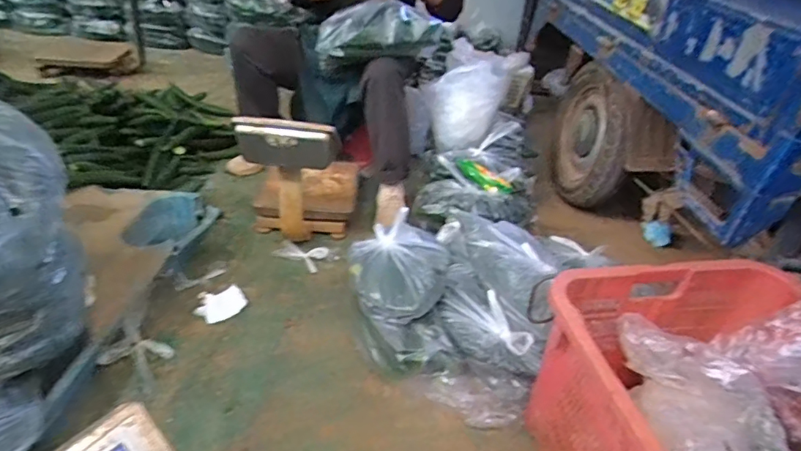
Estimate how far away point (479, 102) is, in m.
1.492
